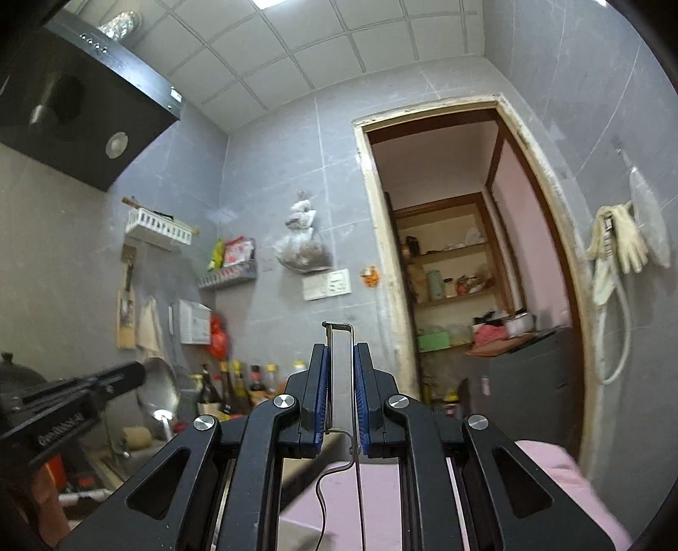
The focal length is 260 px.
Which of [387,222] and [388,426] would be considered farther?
[387,222]

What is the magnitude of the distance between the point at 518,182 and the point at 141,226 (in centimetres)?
186.7

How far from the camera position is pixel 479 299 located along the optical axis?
190.4cm

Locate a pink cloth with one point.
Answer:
(547, 466)

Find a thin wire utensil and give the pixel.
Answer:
[341,335]

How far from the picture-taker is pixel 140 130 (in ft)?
1.422

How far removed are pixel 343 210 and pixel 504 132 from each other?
34.67 inches

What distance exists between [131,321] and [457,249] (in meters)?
2.195

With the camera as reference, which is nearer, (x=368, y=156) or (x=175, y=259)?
(x=175, y=259)

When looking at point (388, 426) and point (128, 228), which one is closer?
point (388, 426)

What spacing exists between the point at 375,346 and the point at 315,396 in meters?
0.766

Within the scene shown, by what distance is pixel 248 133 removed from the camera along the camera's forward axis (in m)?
1.262

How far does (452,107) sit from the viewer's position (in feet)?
2.938

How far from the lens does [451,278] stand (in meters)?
2.031

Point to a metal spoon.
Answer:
(159, 390)

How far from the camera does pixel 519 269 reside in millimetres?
1564

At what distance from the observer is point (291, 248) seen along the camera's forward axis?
0.888 metres

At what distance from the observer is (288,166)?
1.094 meters

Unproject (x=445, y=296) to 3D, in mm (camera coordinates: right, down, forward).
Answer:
(882, 104, 1972)

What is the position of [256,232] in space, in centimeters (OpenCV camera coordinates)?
(-34.5, -21.9, 107.9)
